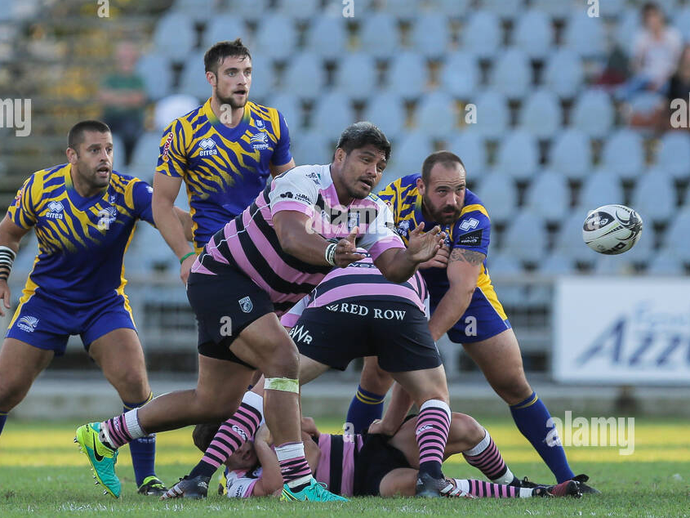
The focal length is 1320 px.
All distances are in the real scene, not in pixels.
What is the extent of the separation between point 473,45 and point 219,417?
1196 centimetres

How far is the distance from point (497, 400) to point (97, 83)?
8492 millimetres

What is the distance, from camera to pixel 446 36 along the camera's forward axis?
1871cm

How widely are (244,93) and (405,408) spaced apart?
7.53 ft

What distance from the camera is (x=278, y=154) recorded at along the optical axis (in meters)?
8.79

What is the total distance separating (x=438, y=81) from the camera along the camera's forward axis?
722 inches

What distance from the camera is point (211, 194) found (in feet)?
28.5

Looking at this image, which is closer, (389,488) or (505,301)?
(389,488)

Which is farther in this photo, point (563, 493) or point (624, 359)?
point (624, 359)

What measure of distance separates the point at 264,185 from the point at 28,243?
29.3 feet

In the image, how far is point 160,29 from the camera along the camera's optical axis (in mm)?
19244

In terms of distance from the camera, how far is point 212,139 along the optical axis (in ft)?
28.3

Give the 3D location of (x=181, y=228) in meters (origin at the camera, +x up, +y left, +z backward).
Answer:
(0.19, 1.03, -8.32)

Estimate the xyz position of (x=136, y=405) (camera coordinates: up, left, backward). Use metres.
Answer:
(-0.89, 1.26, -7.97)

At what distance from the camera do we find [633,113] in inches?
675

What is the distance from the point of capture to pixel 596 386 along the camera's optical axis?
1432cm

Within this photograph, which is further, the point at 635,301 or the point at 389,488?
the point at 635,301

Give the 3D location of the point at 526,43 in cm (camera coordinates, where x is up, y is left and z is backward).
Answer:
(302, -254, -1848)

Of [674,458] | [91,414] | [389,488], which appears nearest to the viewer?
[389,488]

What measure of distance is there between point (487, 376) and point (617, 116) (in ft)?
33.0

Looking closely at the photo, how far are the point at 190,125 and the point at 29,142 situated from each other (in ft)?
35.0

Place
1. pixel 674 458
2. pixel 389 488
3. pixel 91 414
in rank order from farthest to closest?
pixel 91 414 → pixel 674 458 → pixel 389 488

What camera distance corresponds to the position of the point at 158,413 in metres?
7.52
